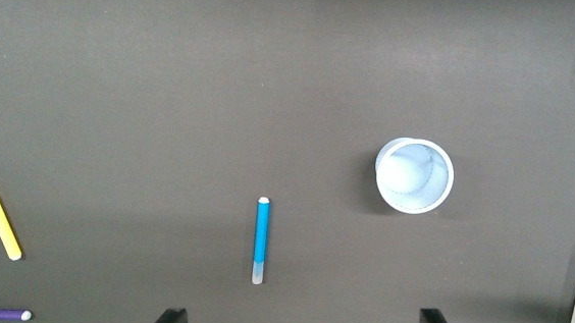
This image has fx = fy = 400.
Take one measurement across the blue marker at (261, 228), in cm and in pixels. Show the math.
Physical size ≈ 13.7 cm
Edges: (257, 284), (264, 197)
Apparent size = sqrt((264 - 257)^2 + (284 - 197)^2) = 87 px
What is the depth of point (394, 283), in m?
0.60
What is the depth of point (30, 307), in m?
0.63
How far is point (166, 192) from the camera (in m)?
0.59
